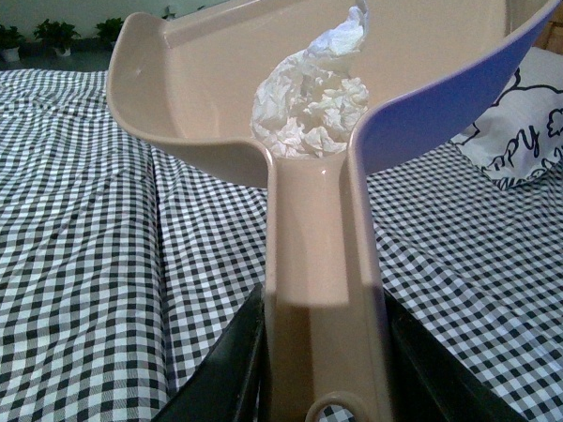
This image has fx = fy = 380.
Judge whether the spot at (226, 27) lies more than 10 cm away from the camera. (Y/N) Y.
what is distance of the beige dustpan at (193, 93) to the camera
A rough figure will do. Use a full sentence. The distance between the lens and the beige dustpan at (193, 93) is 24 cm.
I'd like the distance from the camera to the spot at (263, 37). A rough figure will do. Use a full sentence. The camera sees the spot at (263, 37) at a depth of 24 cm.
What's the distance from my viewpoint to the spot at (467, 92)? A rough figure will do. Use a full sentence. Relative to the camera, the spot at (467, 92) sits at a depth of 11 cm.
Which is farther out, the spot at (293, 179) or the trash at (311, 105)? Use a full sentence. Of the spot at (293, 179) and the trash at (311, 105), the one sitting further away is the trash at (311, 105).
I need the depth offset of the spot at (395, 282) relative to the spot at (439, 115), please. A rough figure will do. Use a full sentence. The spot at (395, 282) is more remote from the camera than the spot at (439, 115) by 44 cm.
